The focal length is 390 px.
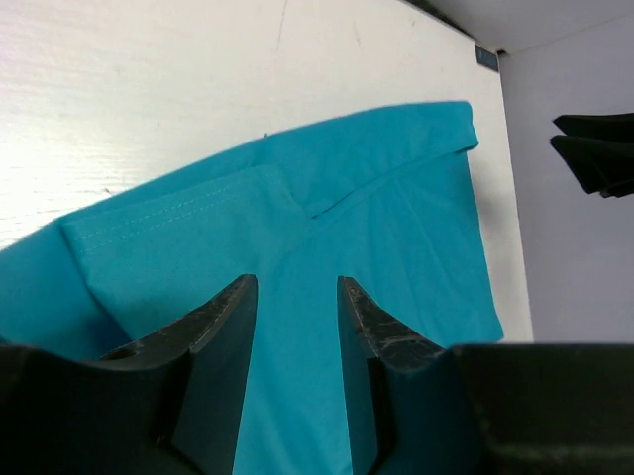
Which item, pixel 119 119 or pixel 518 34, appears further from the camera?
pixel 518 34

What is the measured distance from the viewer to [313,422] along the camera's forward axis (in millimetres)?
303

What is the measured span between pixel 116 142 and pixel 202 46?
95mm

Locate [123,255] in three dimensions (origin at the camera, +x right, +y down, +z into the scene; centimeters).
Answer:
(-9.6, 0.8, 19.9)

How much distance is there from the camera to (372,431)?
64mm

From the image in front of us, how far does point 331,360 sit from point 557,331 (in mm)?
667

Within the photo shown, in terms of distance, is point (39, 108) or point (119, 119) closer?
point (39, 108)

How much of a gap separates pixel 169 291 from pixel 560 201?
2.513 ft

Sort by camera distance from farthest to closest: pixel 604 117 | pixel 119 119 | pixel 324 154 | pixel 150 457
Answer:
pixel 604 117 > pixel 324 154 > pixel 119 119 > pixel 150 457

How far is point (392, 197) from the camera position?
0.41 m

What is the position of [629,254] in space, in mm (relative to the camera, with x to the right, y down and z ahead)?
(566, 24, 680)

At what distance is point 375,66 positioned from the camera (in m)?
0.41

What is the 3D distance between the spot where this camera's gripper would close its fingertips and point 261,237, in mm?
115

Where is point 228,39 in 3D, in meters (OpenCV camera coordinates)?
(-0.058, -0.144, 0.274)

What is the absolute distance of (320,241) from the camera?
1.053 feet

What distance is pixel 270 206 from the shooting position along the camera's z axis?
26.8 centimetres

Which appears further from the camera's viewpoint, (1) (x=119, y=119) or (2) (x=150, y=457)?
(1) (x=119, y=119)

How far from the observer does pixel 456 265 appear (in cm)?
50.9

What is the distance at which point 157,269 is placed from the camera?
8.30 inches

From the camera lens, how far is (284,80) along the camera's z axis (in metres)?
0.31

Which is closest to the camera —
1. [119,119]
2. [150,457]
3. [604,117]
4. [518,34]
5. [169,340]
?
[150,457]

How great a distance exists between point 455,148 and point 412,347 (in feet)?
1.58

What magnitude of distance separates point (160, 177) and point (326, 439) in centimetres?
23.8

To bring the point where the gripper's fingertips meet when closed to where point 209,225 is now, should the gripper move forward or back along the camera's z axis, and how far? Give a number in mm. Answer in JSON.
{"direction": "forward", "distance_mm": 87}

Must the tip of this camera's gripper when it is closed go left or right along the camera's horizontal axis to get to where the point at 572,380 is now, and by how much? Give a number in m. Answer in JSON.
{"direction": "right", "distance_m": 0.028}

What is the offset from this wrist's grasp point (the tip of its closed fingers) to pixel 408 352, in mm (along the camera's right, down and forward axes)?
(25, 5, -73)

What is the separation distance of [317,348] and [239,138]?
0.17 metres
